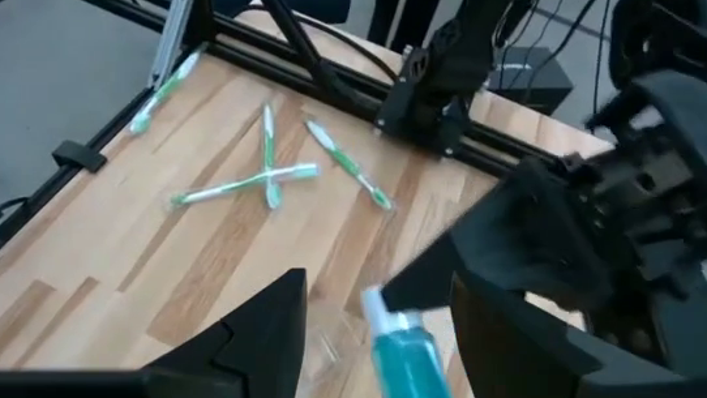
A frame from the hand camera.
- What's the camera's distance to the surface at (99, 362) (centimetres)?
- I'd estimate 39.7 centimetres.
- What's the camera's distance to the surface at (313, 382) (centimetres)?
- I'd estimate 42.7 centimetres.
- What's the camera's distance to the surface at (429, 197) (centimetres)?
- I'd estimate 59.1 centimetres.
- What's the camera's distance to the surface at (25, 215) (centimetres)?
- I'd estimate 46.0 centimetres.
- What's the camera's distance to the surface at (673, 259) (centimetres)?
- I'd estimate 16.4 centimetres.
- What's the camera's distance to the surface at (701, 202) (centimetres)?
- I'd estimate 13.2 centimetres.
